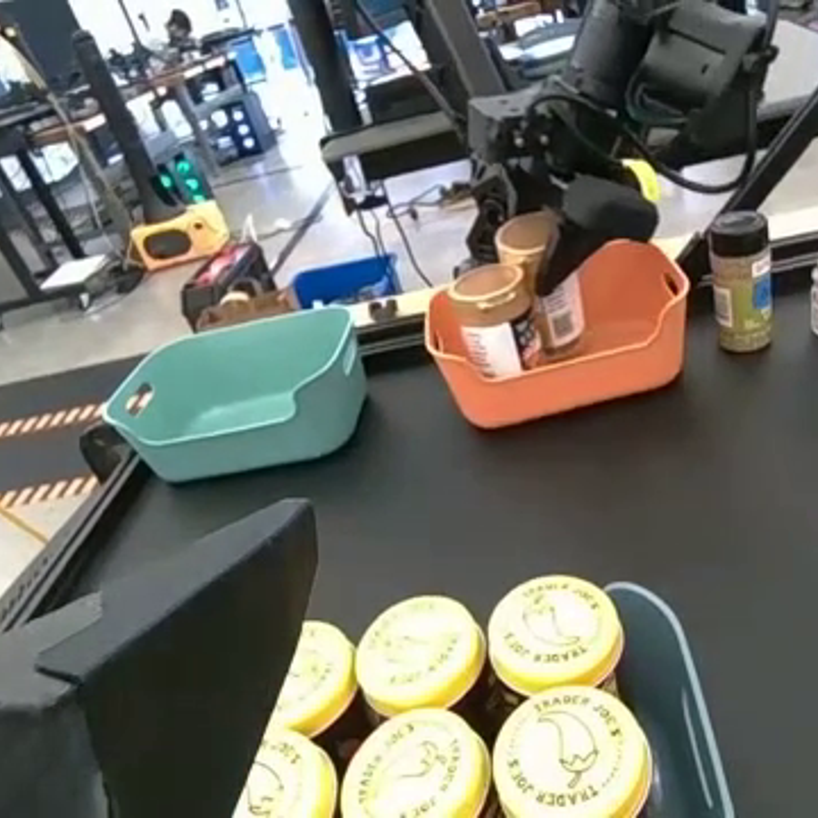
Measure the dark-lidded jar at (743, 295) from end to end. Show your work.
True size ≈ 11.5 cm
Edges: (735, 211), (750, 354)
Size in pixels = √((750 − 735)² + (354 − 211)²) = 144 px
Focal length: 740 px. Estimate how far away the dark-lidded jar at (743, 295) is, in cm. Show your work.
Depth = focal length × true size ÷ size in pixels = 740 × 11.5 ÷ 144 = 59.1 cm
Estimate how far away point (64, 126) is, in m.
3.66
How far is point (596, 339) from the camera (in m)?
0.65
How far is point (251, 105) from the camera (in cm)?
477.6
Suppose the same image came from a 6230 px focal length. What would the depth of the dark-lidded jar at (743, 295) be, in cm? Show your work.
Depth = focal length × true size ÷ size in pixels = 6230 × 11.5 ÷ 144 = 497.5 cm
